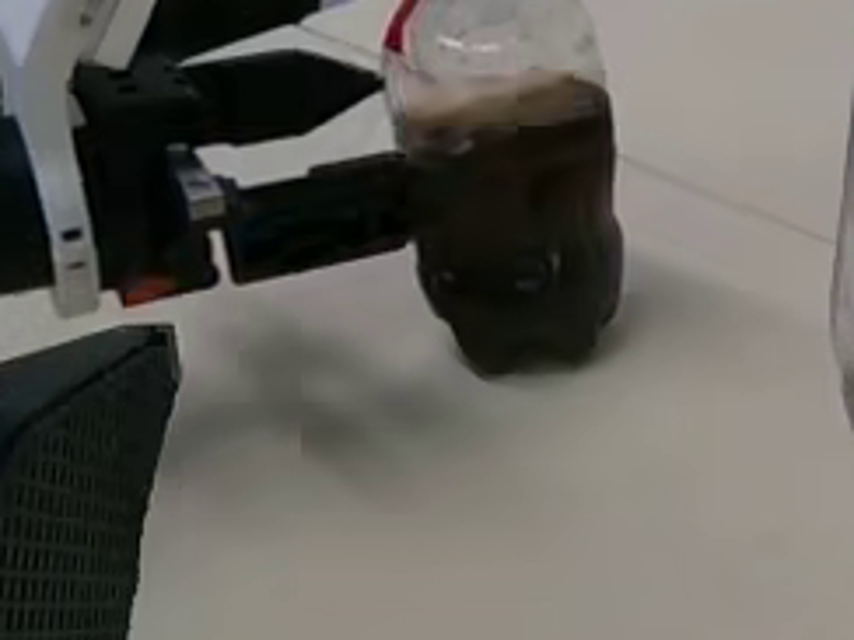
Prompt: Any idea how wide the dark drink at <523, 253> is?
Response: 5.7 cm

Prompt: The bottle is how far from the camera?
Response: 37.7 cm

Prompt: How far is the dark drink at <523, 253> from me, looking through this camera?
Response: 39.6 cm

